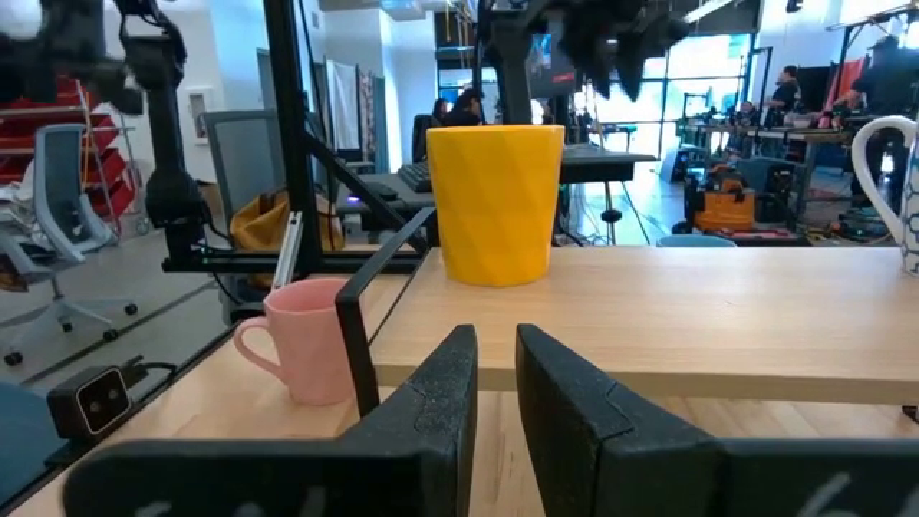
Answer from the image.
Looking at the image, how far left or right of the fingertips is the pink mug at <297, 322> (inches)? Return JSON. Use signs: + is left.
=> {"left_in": 6}
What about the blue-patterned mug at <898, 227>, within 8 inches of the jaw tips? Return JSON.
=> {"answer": false}
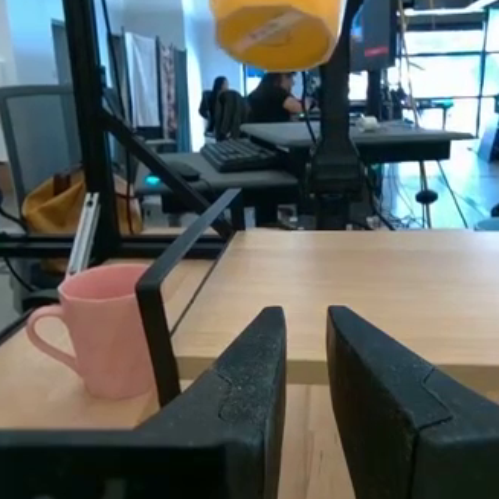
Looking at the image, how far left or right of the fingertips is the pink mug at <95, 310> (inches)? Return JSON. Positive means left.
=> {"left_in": 6}
